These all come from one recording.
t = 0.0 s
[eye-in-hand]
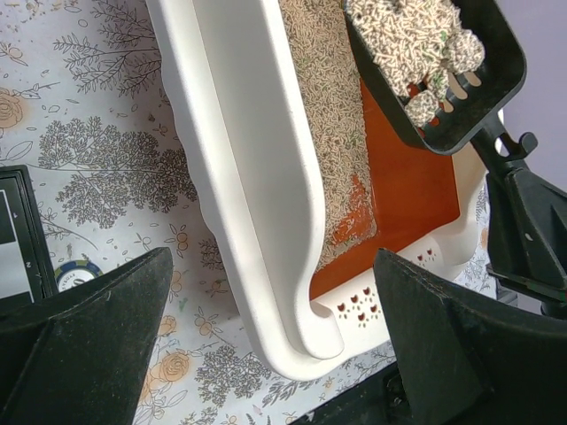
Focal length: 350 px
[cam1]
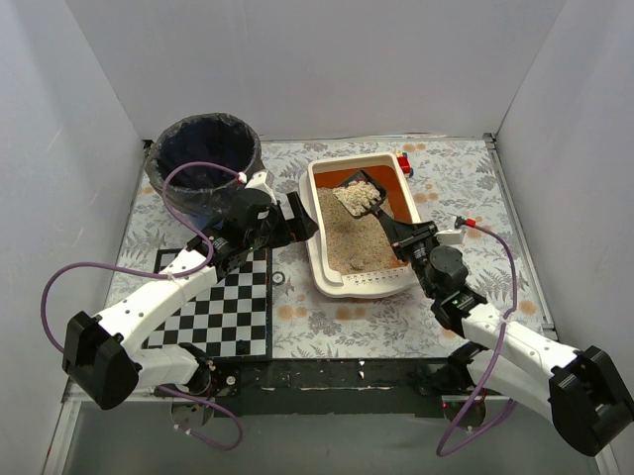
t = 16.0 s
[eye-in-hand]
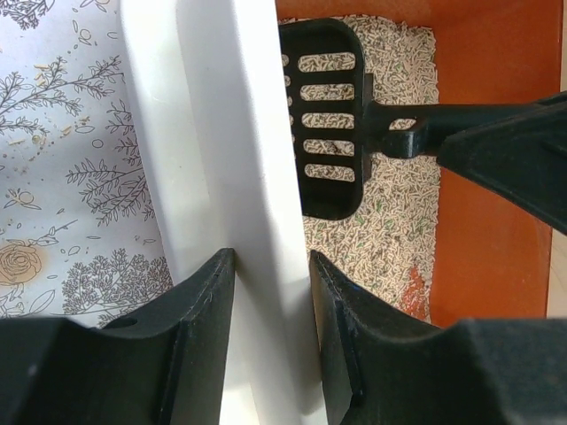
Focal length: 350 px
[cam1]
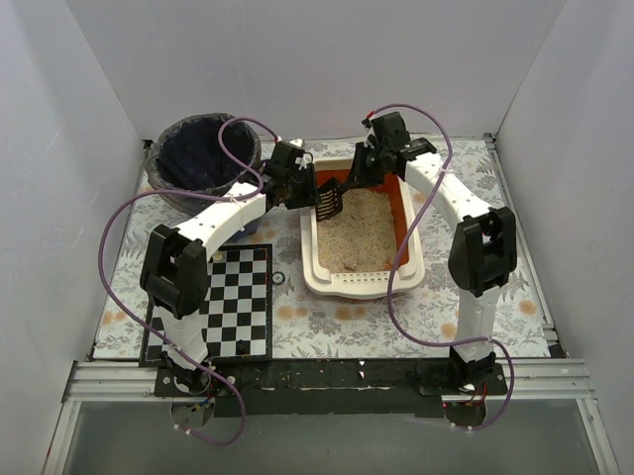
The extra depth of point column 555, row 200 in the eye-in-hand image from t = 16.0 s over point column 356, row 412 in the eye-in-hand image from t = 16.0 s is 48 mm.
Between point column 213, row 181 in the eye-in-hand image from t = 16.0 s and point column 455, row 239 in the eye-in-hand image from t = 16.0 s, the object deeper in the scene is point column 455, row 239 in the eye-in-hand image from t = 16.0 s.
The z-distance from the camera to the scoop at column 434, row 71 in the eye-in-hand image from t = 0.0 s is 219 mm.
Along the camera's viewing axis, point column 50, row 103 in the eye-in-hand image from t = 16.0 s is 214 mm out.
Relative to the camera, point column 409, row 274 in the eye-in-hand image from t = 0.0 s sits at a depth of 112 mm.
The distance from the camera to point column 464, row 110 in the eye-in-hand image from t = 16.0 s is 138 mm.
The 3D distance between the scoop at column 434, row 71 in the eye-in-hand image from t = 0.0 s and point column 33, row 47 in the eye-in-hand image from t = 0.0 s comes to 287 mm.
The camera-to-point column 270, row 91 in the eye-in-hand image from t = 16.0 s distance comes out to 95 mm.
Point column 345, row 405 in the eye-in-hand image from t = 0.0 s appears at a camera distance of 435 mm.
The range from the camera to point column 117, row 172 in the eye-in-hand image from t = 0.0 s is 289 mm.
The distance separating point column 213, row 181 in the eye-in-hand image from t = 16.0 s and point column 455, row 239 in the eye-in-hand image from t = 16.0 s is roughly 294 mm.
